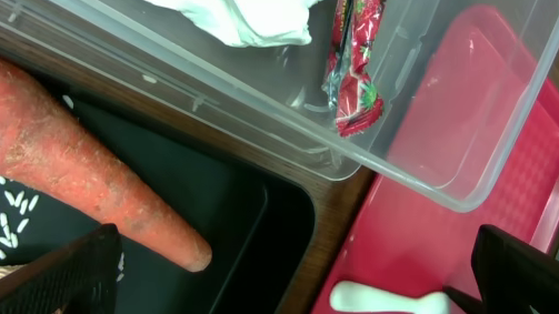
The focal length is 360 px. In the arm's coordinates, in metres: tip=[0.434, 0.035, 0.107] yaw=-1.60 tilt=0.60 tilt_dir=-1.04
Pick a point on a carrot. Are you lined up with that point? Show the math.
Carrot: pixel (15, 134)
Going straight down, the gripper lands at: (191, 151)
Gap right in the picture ~ -0.069 m
Gap up in the picture ~ 0.021 m
Picture right, in the arm's axes = (cos(yaw), sin(yaw)) = (cos(-1.60), sin(-1.60)) = (-0.029, -1.000)
Picture up, in the arm's axes = (-sin(yaw), cos(yaw)) = (1.000, -0.029)
Move = gap right * picture right + gap up * picture up = -0.069 * (-0.029, -1.000) + 0.021 * (1.000, -0.029) = (0.023, 0.068) m
New position = tip + move = (0.434, 0.035) + (0.023, 0.068) = (0.457, 0.103) m
Distance to move = sqrt(0.023**2 + 0.068**2) = 0.072 m
Lined up (within 0.02 m)? 0.072 >= 0.02, so no
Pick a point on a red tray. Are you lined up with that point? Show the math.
Red tray: pixel (405, 253)
Going straight down, the gripper lands at: (191, 151)
Gap right in the picture ~ 0.171 m
Gap up in the picture ~ -0.109 m
Picture right, in the arm's axes = (cos(yaw), sin(yaw)) = (cos(-1.60), sin(-1.60)) = (-0.029, -1.000)
Picture up, in the arm's axes = (-sin(yaw), cos(yaw)) = (1.000, -0.029)
Move = gap right * picture right + gap up * picture up = 0.171 * (-0.029, -1.000) + (-0.109) * (1.000, -0.029) = (-0.114, -0.168) m
New position = tip + move = (0.434, 0.035) + (-0.114, -0.168) = (0.320, -0.133) m
Distance to move = sqrt((-0.114)**2 + (-0.168)**2) = 0.203 m
Lined up (within 0.02 m)? 0.203 >= 0.02, so no
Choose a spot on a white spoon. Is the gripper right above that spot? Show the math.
White spoon: pixel (356, 297)
Going straight down, the gripper lands at: (191, 151)
Gap right in the picture ~ 0.119 m
Gap up in the picture ~ -0.130 m
Picture right, in the arm's axes = (cos(yaw), sin(yaw)) = (cos(-1.60), sin(-1.60)) = (-0.029, -1.000)
Picture up, in the arm's axes = (-sin(yaw), cos(yaw)) = (1.000, -0.029)
Move = gap right * picture right + gap up * picture up = 0.119 * (-0.029, -1.000) + (-0.130) * (1.000, -0.029) = (-0.133, -0.115) m
New position = tip + move = (0.434, 0.035) + (-0.133, -0.115) = (0.301, -0.080) m
Distance to move = sqrt((-0.133)**2 + (-0.115)**2) = 0.176 m
Lined up (within 0.02 m)? 0.176 >= 0.02, so no
